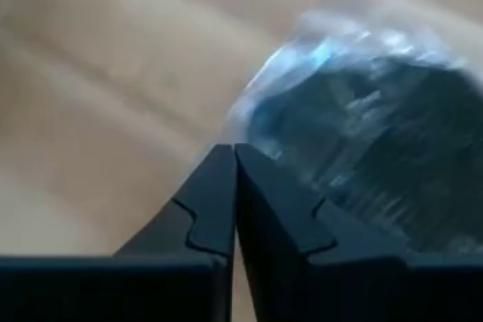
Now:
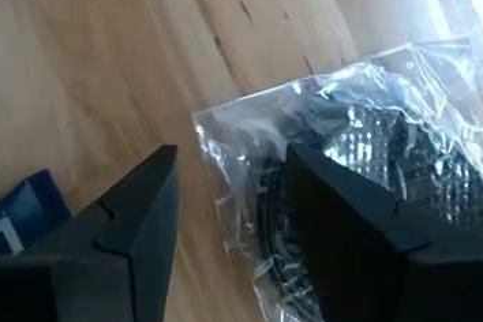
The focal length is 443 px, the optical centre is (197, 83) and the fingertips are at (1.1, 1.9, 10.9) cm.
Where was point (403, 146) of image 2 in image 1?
[367, 79]
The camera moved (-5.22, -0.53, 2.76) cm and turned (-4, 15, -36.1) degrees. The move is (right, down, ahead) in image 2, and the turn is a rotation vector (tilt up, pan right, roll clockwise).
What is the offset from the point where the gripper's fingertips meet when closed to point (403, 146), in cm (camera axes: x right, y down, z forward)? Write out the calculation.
Match in image 1: (367, 79)
Lens distortion: small
With the camera's turn undone = (367, 79) rotated by (4, -15, 36.1) degrees = (231, 112)
Disparity in x = 231 − 403 = -172 px
Pixels from centre = 231 − 197 = 34 px
Depth = (focal length × move right − pixels from centre × move ahead) / disparity = (443 × (-5.22) − 34 × 2.76) / (-172) = (-2312.46 − 93.84) / (-172) = -2406.3 / (-172) = 14.0 cm
Right of the camera = (x − centre x) × depth / focal length = (403 − 197) × 14.0 / 443 = 6.5 cm
Down from the camera = (y − centre y) × depth / focal length = (146 − 83) × 14.0 / 443 = 2.0 cm
From the fingertips = (right, down, depth) − fingertips = (6.5, 2.0, 14.0) − (1.1, 1.9, 10.9) = (5.4, 0.1, 3.1) cm
If I closed now, would that point be between the fingertips? no
